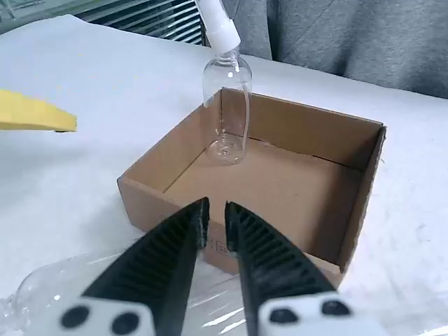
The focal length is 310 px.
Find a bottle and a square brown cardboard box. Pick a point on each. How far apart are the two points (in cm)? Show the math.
Bottle: at (227, 71), depth ≈ 25.6 cm
Square brown cardboard box: at (304, 176), depth ≈ 29.8 cm
Gap across the image ≈ 11.2 cm
Depth gap = 29.8 − 25.6 = 4.2 cm
Total distance = √(gap across the image² + depth gap²) = √(11.2² + 4.2²) = 12.0 cm
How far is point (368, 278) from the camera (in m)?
0.22
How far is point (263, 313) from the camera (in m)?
0.07
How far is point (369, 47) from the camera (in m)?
0.41
